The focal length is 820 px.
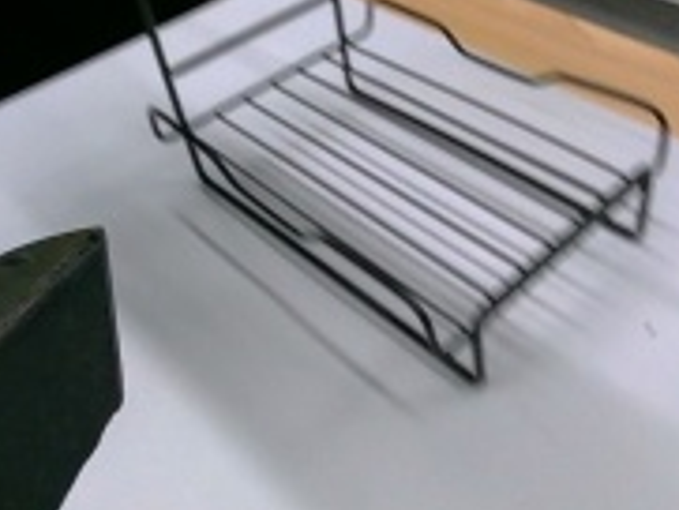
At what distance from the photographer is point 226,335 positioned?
0.35 meters

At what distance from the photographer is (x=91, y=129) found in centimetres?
48.3

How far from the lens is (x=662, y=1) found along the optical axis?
1.47 metres

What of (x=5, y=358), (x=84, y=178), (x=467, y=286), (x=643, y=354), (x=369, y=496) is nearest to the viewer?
(x=5, y=358)

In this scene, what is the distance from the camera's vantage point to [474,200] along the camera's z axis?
0.39m

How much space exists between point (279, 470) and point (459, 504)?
0.218 ft

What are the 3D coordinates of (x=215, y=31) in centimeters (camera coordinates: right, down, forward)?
(-8.2, -15.0, 54.4)

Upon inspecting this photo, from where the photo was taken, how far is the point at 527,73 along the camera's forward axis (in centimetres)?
48.4

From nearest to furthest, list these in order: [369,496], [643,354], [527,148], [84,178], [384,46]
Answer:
1. [369,496]
2. [643,354]
3. [527,148]
4. [84,178]
5. [384,46]

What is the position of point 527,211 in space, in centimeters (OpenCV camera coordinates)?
(8.9, -2.1, 37.9)

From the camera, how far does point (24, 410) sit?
7.7 centimetres

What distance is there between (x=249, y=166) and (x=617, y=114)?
7.81 inches

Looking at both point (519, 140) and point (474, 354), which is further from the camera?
point (519, 140)

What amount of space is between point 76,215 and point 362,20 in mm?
227

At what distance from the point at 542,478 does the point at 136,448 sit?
0.15 meters

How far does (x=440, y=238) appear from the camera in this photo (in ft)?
1.23

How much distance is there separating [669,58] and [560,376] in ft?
0.86

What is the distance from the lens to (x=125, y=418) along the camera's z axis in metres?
0.33

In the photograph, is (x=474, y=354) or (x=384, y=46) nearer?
(x=474, y=354)

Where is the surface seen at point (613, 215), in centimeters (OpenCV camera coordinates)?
(12.7, -1.8, 36.9)

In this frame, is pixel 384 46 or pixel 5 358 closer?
pixel 5 358

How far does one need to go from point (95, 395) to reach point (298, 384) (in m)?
0.24

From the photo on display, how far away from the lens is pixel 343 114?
0.46 metres
